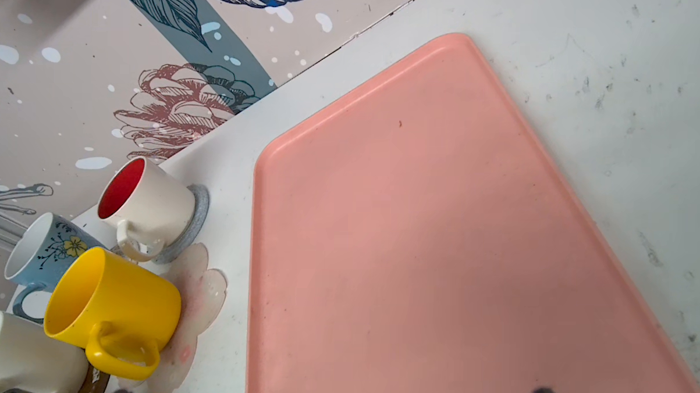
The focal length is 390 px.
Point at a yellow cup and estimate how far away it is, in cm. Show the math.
Pixel: (114, 304)
Edges: (56, 286), (168, 342)
Size in pixels = sqrt((168 - 56)^2 + (342 - 286)^2) = 125 px
Real size ≈ 12.0 cm
Depth = focal length * real size / size in pixels = 390 * 12.0 / 125 = 37.4 cm
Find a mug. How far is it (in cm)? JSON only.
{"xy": [145, 206], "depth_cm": 44.8}
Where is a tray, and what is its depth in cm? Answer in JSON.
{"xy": [444, 290], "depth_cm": 27.4}
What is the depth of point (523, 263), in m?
0.254
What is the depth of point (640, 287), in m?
0.216
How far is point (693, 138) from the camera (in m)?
0.240
